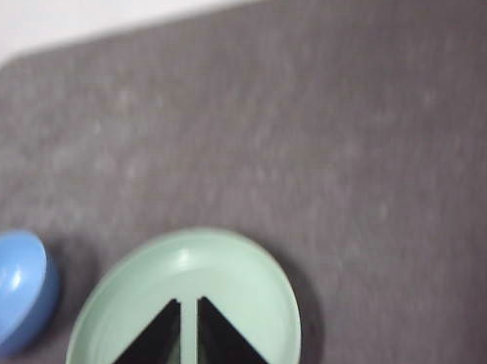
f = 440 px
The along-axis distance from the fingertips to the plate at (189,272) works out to 248 mm.
